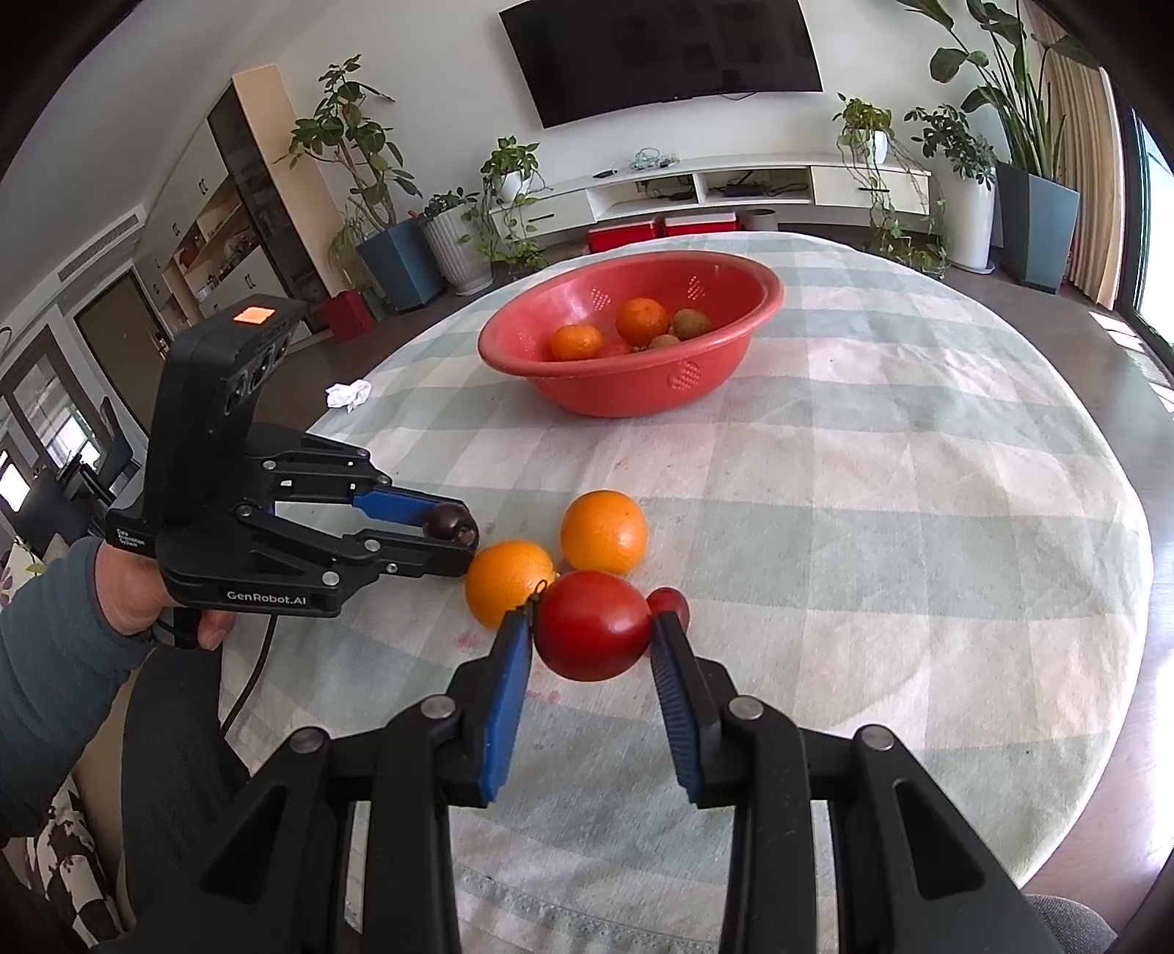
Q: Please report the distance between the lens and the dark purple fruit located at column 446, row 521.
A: 20.6 cm.
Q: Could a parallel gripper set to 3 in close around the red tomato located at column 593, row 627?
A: Yes.
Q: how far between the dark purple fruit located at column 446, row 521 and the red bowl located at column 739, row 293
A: 23.8 cm.
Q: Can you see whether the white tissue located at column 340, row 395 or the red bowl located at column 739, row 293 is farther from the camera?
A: The white tissue.
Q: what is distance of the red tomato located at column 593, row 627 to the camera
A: 11.0 cm.
